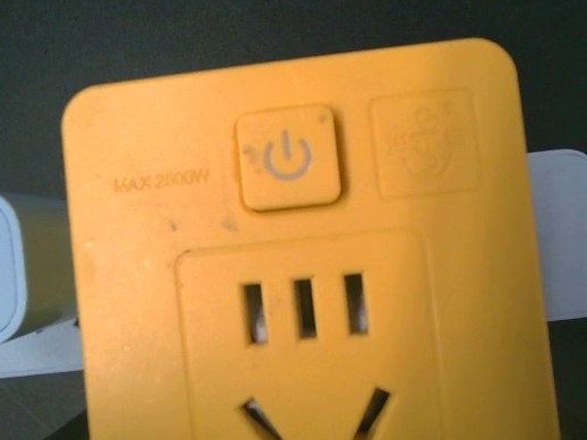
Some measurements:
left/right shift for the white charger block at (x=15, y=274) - 0.052 m to the left
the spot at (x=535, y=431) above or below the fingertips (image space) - below
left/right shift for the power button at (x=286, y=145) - 0.006 m to the left
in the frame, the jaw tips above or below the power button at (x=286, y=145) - below
